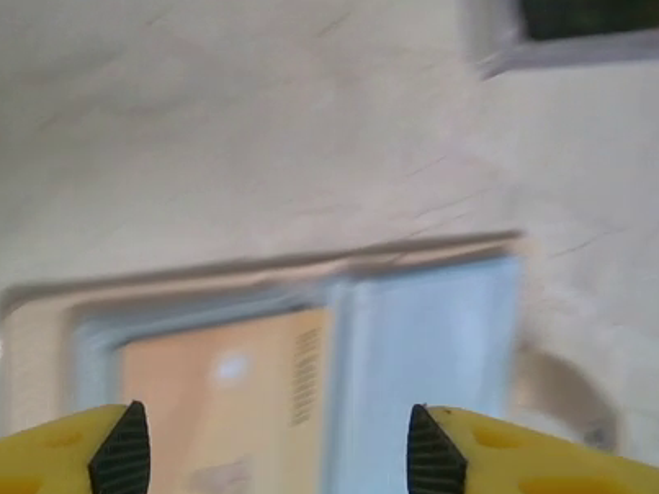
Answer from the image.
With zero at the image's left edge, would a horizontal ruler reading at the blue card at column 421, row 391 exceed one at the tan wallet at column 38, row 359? yes
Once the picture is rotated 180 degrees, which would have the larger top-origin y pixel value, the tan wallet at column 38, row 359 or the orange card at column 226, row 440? the tan wallet
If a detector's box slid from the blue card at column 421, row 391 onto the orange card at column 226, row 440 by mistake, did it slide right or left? left
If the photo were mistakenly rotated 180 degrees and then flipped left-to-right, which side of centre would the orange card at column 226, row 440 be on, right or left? left
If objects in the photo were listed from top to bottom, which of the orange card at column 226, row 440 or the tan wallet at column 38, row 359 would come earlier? the tan wallet
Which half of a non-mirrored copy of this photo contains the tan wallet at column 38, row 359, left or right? left
